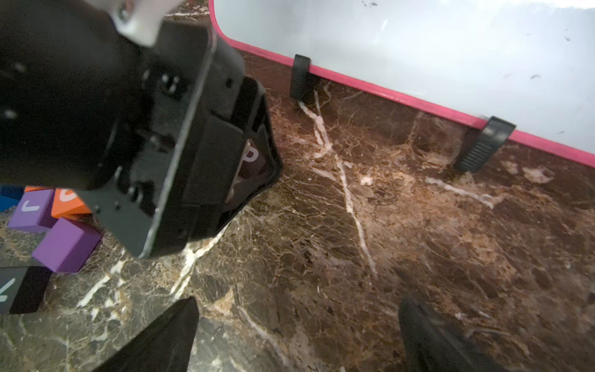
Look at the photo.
**If I poke the purple block at (65, 248) on its left side, will it slide toward the centre of the photo?**
yes

**Suppose the pink-rimmed whiteboard at (465, 59) gets flicked horizontally so it crosses the whole picture before leaving. Does it go left or right?**
left

